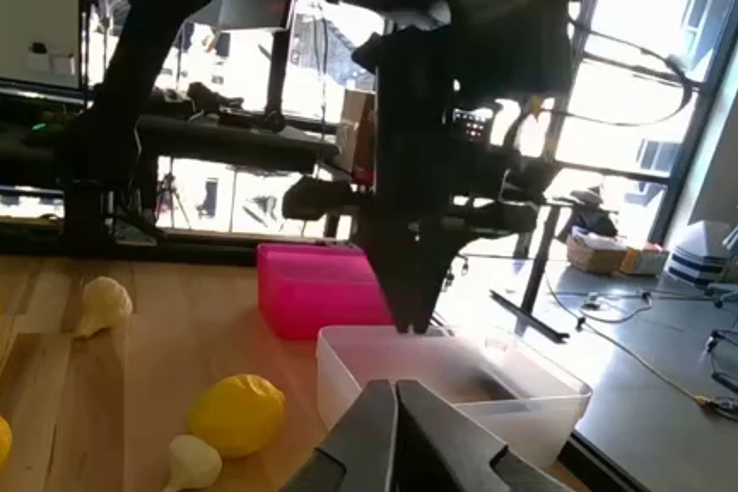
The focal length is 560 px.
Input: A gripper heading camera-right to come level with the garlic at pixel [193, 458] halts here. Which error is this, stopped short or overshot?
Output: overshot
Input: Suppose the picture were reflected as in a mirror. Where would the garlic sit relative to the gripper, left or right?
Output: right
